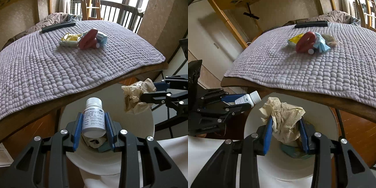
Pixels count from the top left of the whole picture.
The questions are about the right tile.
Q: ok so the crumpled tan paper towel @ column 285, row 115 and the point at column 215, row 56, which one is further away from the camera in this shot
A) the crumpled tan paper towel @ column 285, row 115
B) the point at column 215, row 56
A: B
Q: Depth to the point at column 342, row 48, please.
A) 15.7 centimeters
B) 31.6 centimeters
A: A
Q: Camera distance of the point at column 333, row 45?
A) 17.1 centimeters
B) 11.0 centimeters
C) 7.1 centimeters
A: A
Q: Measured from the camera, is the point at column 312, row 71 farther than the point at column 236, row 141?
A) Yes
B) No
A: A
